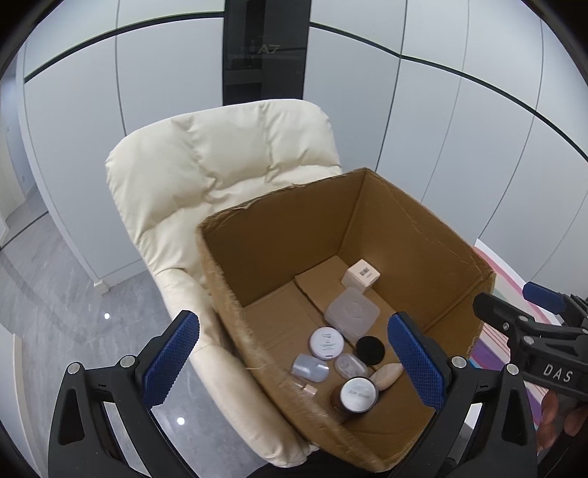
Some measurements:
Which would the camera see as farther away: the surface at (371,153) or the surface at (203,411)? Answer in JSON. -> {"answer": "surface at (371,153)"}
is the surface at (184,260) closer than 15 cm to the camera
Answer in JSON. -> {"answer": false}
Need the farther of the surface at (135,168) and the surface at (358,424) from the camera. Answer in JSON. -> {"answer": "surface at (135,168)"}
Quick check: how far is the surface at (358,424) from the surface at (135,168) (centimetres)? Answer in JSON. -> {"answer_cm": 48.6}
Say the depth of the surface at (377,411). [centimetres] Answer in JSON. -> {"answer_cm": 20.9}
